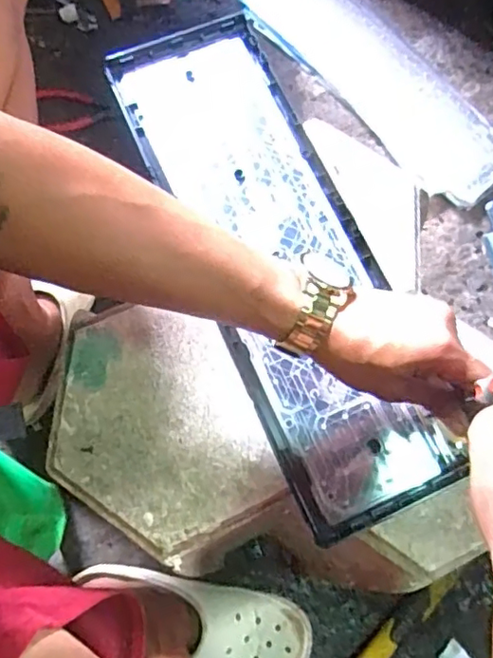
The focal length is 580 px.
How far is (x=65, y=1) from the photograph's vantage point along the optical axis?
32.02 inches

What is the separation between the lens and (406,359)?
0.360m

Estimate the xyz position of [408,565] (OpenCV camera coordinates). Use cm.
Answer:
(12.2, 17.8, 45.2)

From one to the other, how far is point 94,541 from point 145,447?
27.5cm

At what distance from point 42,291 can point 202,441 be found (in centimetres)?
29.3

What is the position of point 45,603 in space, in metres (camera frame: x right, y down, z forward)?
(-0.144, 0.196, 0.427)

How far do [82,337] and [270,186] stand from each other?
20.9 centimetres

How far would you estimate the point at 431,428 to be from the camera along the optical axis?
469 mm

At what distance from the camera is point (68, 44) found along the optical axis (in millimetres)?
805

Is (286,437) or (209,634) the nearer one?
(286,437)

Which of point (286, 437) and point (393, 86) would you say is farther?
point (393, 86)

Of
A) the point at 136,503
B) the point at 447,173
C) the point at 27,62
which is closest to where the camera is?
the point at 27,62

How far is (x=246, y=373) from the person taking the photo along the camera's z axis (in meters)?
0.471

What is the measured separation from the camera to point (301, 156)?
517 mm

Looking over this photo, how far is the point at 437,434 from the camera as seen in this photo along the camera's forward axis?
469 mm

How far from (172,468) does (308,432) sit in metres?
0.109

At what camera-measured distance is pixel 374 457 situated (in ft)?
1.484

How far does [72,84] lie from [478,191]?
57.1 centimetres

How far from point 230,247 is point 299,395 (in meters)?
0.165

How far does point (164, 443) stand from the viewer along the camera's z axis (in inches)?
17.91

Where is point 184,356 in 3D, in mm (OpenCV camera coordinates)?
(-50, 22, 471)

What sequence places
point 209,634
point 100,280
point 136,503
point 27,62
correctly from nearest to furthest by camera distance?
point 100,280 < point 27,62 < point 136,503 < point 209,634

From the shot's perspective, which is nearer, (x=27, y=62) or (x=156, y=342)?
(x=27, y=62)
